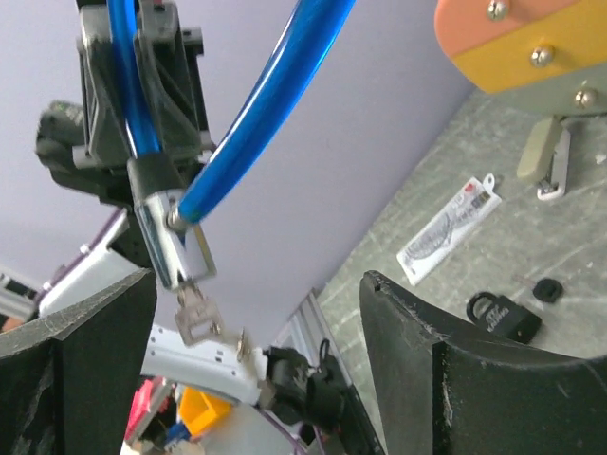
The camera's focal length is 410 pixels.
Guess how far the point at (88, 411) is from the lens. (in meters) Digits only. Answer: 0.090
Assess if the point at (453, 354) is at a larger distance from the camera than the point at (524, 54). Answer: no
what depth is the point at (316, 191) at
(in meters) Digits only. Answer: 0.805
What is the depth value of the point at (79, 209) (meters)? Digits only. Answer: 0.766
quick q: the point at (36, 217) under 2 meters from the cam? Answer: yes
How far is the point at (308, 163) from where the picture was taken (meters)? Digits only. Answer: 0.783
